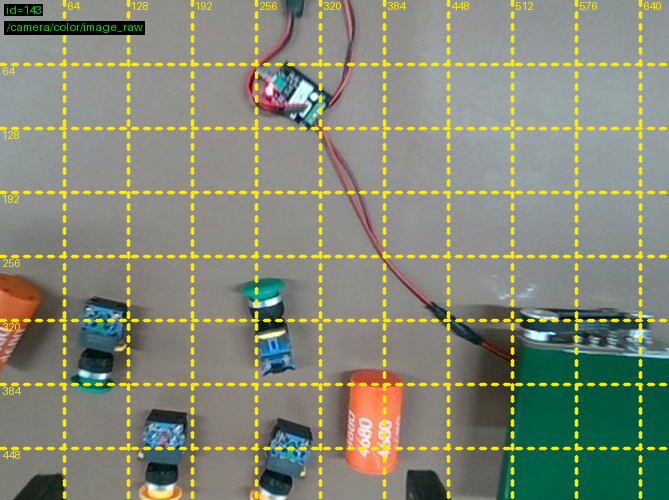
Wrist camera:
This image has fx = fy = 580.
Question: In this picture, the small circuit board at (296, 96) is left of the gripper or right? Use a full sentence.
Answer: Measured against the claw, the small circuit board at (296, 96) lies right.

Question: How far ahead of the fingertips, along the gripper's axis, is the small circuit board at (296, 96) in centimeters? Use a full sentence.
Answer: Along where the gripper points, the separation between its tips and the small circuit board at (296, 96) is 33.1 cm.

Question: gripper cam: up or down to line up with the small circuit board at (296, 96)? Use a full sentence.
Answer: From the wrist cam's viewpoint, getting the tool on the small circuit board at (296, 96) means going up.

